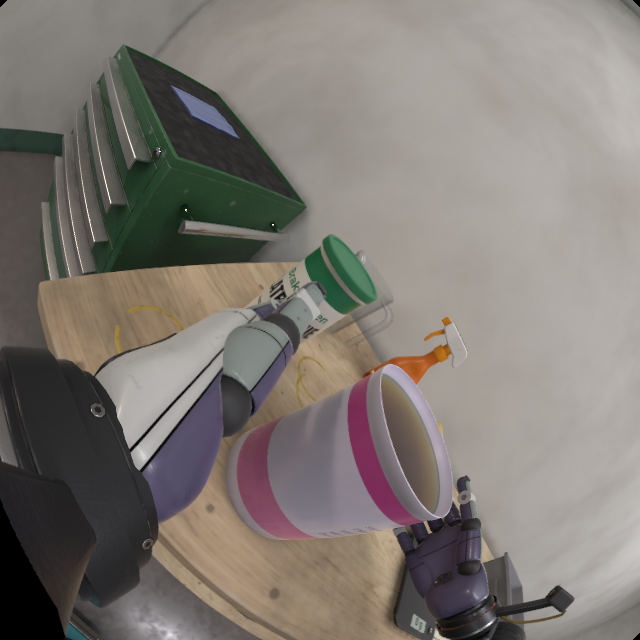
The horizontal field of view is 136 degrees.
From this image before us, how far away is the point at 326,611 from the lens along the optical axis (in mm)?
171

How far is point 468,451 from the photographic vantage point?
67.1 centimetres

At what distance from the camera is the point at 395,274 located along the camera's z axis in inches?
26.16

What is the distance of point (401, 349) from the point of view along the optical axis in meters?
0.696

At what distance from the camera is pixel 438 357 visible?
49.2 centimetres

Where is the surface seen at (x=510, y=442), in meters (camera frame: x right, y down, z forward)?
(0.577, 0.371, 0.615)

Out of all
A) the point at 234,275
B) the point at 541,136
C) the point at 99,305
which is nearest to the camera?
the point at 99,305

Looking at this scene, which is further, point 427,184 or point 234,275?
point 427,184

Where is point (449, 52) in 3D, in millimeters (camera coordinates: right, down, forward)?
(383, -791, 445)

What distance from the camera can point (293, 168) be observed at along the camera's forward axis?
702 millimetres

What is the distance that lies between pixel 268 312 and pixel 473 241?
2.026ft

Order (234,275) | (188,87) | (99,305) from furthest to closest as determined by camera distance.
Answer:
(188,87) > (234,275) > (99,305)

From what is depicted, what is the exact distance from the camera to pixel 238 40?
652 millimetres

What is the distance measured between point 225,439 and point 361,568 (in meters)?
0.261

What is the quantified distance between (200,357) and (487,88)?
0.902 m

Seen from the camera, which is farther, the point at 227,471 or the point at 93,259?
the point at 93,259

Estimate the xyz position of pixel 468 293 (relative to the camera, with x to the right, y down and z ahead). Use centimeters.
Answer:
(37.2, -6.6, 60.4)

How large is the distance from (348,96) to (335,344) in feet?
2.313

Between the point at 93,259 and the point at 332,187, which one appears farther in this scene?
the point at 332,187

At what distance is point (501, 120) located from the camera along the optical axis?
1.511 ft

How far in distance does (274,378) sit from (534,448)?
3.031ft

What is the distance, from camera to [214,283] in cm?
34.9

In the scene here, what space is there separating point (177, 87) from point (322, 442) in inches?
34.69
